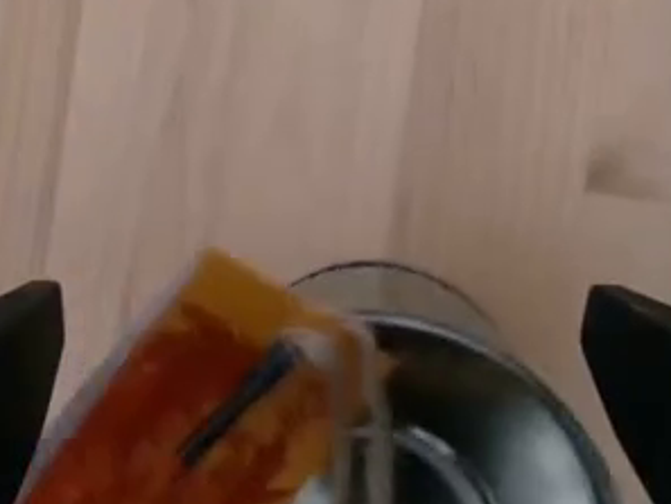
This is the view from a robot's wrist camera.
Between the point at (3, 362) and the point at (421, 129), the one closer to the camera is the point at (3, 362).
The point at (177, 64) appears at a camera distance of 19.5 centimetres.
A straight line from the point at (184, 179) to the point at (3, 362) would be 11.7 centimetres long.
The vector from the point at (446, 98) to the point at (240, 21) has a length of 5.8 centimetres.
